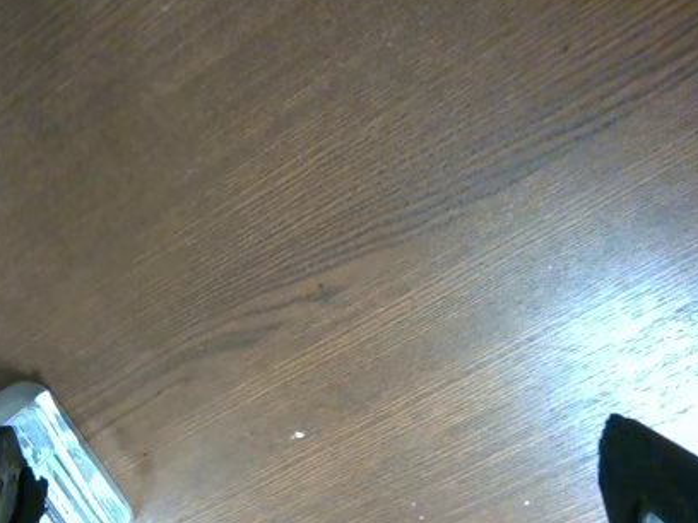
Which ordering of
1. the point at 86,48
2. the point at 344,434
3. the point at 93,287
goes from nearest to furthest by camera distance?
the point at 86,48, the point at 93,287, the point at 344,434

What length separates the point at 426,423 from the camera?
31.5 centimetres

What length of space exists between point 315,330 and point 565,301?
0.431 ft

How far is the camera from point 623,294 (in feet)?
0.991

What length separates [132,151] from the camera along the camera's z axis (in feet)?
0.924

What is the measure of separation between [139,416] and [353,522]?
0.457 ft

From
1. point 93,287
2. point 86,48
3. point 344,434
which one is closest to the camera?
point 86,48

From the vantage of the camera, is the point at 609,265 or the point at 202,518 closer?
the point at 609,265

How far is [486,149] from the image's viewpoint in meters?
0.285

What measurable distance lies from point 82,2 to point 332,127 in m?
0.142

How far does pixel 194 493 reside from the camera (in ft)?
1.058

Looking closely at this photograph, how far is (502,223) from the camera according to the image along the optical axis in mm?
293

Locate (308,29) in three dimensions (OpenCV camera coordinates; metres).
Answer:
(-0.020, -0.115, 0.272)

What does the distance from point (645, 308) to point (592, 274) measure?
33mm

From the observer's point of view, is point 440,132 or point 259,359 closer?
point 440,132

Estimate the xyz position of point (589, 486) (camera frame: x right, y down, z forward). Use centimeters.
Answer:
(3.9, 3.7, 9.6)

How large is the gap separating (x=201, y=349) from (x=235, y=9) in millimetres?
180

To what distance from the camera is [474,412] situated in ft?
1.032

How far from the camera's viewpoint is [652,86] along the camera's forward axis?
0.281 meters

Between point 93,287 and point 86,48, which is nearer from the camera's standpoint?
point 86,48

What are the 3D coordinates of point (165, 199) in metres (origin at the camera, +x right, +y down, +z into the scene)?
(-0.098, -0.033, 0.287)

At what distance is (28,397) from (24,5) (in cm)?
20.9

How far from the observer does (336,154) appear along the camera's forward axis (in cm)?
28.4
